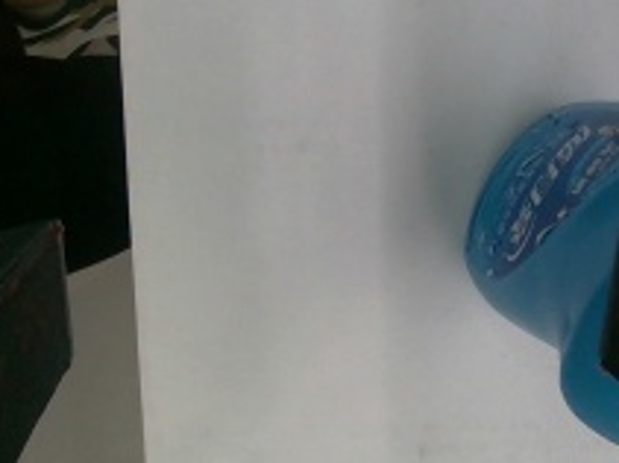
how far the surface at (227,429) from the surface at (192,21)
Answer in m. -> 0.200
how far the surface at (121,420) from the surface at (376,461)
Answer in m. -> 0.864
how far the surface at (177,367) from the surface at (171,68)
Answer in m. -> 0.147
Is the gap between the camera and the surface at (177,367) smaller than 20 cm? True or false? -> False
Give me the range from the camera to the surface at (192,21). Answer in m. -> 0.291
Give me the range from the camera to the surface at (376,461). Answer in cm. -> 31.8
